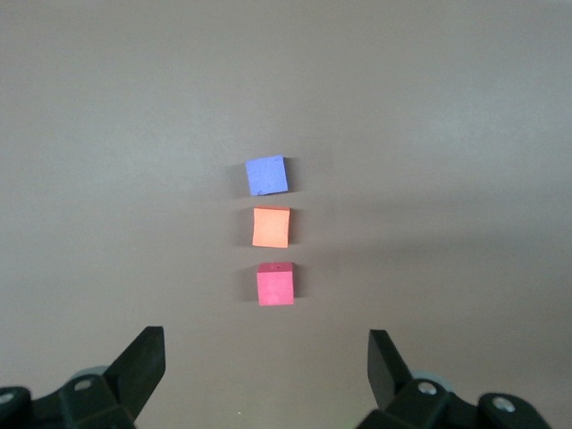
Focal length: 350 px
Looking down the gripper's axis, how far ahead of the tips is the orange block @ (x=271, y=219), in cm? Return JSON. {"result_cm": 41.8}
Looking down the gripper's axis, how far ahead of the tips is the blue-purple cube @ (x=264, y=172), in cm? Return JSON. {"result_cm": 41.2}
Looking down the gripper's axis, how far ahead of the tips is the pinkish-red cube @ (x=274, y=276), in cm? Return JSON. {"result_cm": 42.1}
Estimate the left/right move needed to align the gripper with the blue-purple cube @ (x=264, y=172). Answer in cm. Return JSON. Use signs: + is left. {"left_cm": 2.9}
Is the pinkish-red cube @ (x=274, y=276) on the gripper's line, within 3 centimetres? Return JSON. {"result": false}
